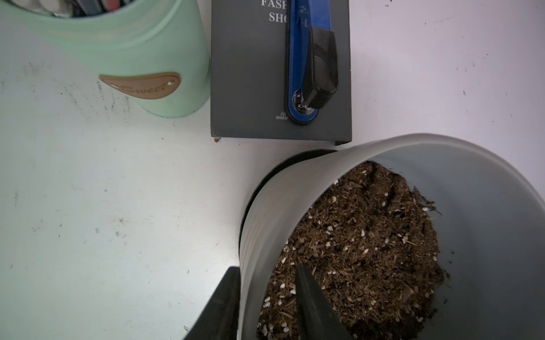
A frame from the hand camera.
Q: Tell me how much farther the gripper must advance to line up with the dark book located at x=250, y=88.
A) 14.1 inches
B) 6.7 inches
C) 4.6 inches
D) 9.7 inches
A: B) 6.7 inches
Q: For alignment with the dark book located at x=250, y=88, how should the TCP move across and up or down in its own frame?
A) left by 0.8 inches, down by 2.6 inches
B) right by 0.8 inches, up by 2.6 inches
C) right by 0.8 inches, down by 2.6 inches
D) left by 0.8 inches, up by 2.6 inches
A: D) left by 0.8 inches, up by 2.6 inches
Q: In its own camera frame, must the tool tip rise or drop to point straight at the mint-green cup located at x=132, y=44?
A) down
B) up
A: B) up
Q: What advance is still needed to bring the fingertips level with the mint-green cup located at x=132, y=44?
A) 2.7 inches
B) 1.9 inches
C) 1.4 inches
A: A) 2.7 inches
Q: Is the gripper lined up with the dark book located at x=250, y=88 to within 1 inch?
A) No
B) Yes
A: A) No
